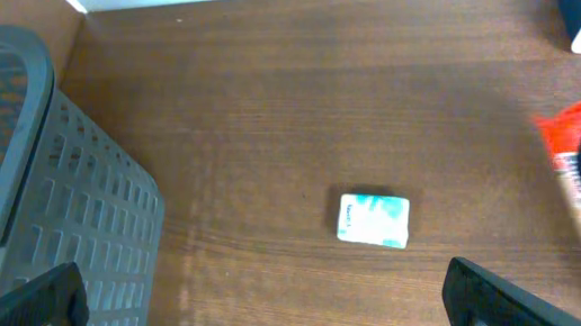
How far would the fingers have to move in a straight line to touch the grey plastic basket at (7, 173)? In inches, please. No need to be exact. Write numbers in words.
eight inches
